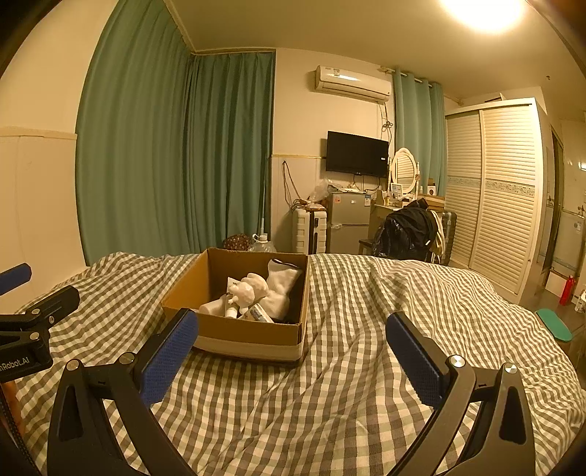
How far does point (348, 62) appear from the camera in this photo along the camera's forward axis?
195.8 cm

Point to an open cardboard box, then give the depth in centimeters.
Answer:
(253, 335), 29.5 centimeters

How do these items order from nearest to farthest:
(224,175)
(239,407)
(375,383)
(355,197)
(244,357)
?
1. (375,383)
2. (239,407)
3. (244,357)
4. (355,197)
5. (224,175)

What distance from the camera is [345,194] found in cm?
200.6

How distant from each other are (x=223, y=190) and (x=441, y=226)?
6.823 ft

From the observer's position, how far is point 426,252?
1.32 metres

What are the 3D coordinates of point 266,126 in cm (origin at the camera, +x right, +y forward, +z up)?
(-26.9, 213.6, 125.2)

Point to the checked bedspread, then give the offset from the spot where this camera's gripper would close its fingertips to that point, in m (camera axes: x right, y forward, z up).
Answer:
(366, 366), offset (0.095, 0.124, -0.121)

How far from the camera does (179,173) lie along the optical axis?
203.7 centimetres

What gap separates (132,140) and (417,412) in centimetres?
162.8

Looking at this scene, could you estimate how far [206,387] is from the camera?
0.27 m

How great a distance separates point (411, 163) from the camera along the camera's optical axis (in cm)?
227.5

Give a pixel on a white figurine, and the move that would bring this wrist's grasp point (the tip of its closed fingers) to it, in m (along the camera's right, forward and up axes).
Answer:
[249, 289], offset (-0.074, 0.246, -0.037)

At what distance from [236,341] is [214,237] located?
2255mm

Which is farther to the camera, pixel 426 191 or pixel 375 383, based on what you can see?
pixel 426 191

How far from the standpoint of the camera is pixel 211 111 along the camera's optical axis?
2006 mm

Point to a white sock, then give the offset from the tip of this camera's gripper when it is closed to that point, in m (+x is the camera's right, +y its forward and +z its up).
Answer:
[282, 289], offset (-0.020, 0.283, -0.044)

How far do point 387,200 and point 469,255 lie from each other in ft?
4.11

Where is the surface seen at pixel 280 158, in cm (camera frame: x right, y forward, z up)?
(-12.1, 222.4, 90.0)

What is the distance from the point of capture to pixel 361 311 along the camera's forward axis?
1.405 feet

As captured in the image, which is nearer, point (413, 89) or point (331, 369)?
point (331, 369)
